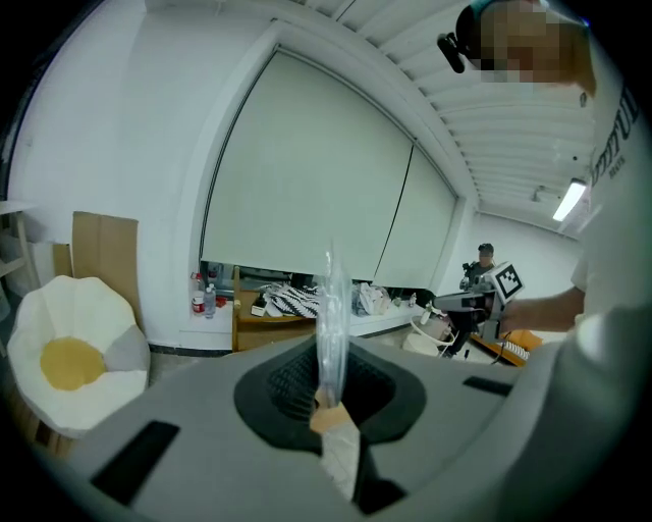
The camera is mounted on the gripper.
<question>What's the camera's distance to the spot at pixel [442, 344]?</question>
<answer>The spot at pixel [442, 344] sits about 1.29 m away.</answer>
<question>What's the camera's distance to the spot at pixel [367, 322]?</question>
<answer>The spot at pixel [367, 322] sits about 1.67 m away.</answer>
<question>What's the camera's distance to the spot at pixel [439, 245]?</question>
<answer>The spot at pixel [439, 245] sits about 2.43 m away.</answer>
<question>What's the camera's distance to the spot at pixel [322, 253]?</question>
<answer>The spot at pixel [322, 253] sits about 1.38 m away.</answer>
<question>What's the camera's distance to the spot at pixel [292, 236]?</question>
<answer>The spot at pixel [292, 236] sits about 1.20 m away.</answer>
<question>What's the camera's distance to the spot at pixel [271, 121]?</question>
<answer>The spot at pixel [271, 121] sits about 0.85 m away.</answer>
<question>How far is the spot at pixel [411, 232] from where the picture was taken?</question>
<answer>1.89 m or so.</answer>
<question>how far away is the spot at pixel [292, 236] from the spot at pixel [367, 322]</question>
<answer>It comes to 1.27 m.</answer>
